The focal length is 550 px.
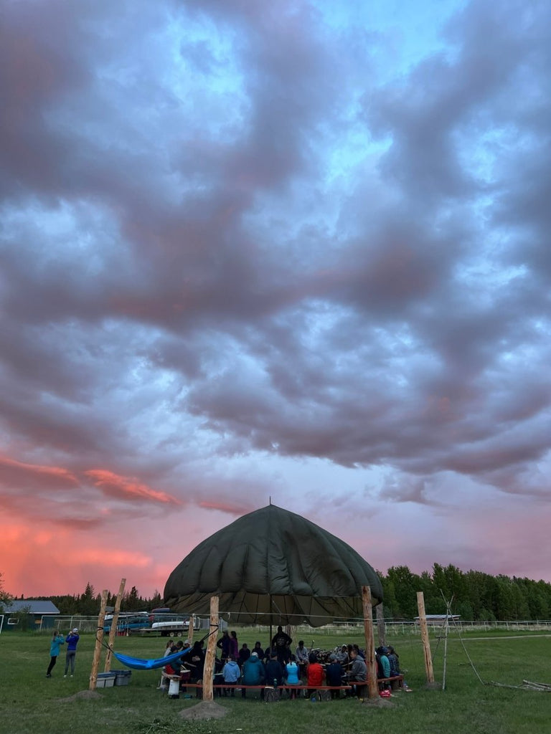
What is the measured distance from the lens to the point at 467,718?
14.2 m

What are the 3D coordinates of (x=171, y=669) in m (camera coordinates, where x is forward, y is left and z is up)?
(18.67, 3.55, -10.29)

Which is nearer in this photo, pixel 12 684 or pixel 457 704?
pixel 457 704

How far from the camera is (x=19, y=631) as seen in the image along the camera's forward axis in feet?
184

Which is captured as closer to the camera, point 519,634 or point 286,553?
point 286,553

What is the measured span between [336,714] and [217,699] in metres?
4.29

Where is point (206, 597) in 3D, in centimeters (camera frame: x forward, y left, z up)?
(2198, 274, -924)

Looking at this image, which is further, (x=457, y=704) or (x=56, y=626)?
(x=56, y=626)

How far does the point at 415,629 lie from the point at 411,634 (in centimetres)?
1012

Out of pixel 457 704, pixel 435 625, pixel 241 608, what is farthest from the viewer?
pixel 435 625

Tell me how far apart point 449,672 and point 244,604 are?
9750 mm

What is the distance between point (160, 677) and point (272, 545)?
9.79 m

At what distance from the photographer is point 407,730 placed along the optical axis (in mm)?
12852

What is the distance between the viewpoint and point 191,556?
20.7 m

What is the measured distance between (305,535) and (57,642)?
11399mm

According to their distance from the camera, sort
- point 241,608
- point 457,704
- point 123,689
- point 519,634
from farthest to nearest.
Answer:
1. point 519,634
2. point 241,608
3. point 123,689
4. point 457,704

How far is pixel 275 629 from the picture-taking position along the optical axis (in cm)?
6931

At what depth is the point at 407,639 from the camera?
49.8m

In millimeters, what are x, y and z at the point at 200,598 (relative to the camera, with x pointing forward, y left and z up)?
(20969, 2865, -8841)

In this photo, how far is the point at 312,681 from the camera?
17.5 meters

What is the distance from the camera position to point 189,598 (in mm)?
21172

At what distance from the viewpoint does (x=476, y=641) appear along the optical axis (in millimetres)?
45562

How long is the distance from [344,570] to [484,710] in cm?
555
